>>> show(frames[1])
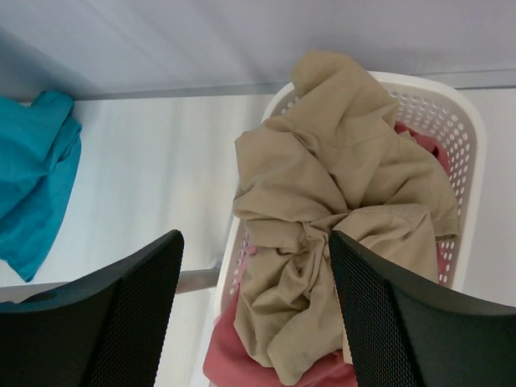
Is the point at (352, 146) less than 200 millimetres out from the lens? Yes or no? No.
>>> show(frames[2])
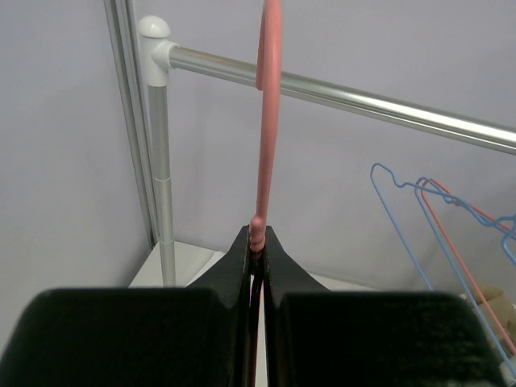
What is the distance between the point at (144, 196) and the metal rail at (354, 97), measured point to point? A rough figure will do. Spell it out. Five hundred ninety-five millimetres.
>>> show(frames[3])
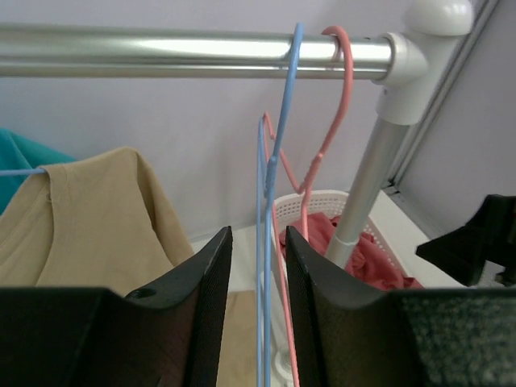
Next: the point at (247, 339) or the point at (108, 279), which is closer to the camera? The point at (108, 279).
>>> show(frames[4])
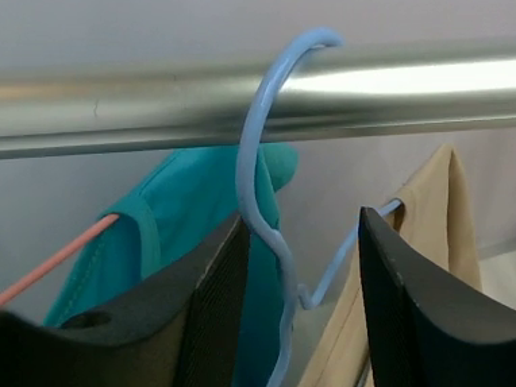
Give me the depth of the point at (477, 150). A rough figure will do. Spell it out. Five hundred sixty-eight millimetres.
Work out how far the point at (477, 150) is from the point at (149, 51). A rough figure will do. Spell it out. Three hundred seventy-three millimetres.
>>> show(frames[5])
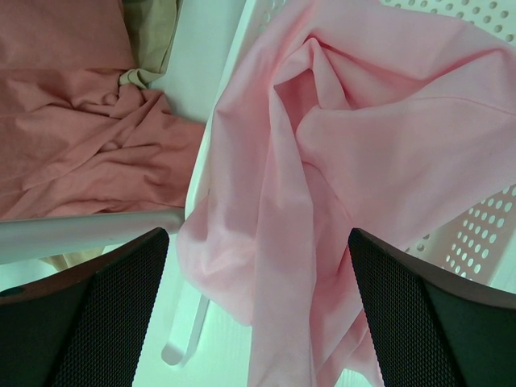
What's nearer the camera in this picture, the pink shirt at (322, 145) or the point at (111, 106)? The pink shirt at (322, 145).
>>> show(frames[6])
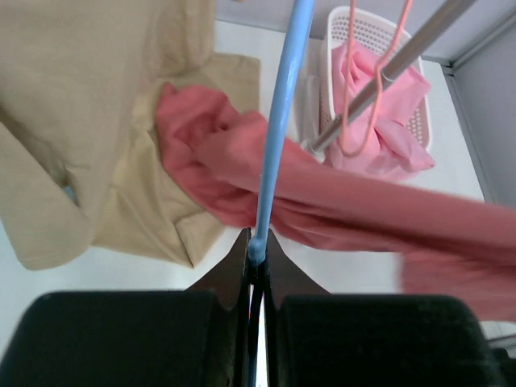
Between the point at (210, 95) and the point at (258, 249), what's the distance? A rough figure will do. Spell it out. Five hundred eleven millimetres.
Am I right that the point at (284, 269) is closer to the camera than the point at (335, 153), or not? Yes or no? Yes.
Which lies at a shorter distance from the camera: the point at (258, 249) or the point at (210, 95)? The point at (258, 249).
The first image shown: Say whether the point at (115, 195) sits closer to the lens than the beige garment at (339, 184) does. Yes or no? No.
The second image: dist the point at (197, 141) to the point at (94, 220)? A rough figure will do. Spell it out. Two hundred forty-four millimetres.
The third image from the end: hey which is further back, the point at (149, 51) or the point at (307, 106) The point at (149, 51).
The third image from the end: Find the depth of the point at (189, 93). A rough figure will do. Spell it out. One hundred nine millimetres.
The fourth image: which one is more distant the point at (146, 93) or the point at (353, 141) The point at (353, 141).
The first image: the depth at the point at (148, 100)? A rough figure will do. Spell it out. Five hundred eighty-two millimetres.
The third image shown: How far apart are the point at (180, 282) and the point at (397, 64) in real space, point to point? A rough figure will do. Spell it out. One hundred forty millimetres.
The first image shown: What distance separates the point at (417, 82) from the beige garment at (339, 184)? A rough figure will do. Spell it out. One hundred thirty-eight millimetres.
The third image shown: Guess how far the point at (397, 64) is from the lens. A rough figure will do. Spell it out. One hundred fifty-one millimetres.
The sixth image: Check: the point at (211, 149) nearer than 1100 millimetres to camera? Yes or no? Yes.
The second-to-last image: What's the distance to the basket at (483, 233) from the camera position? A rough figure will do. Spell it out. Two hundred twenty-five millimetres.
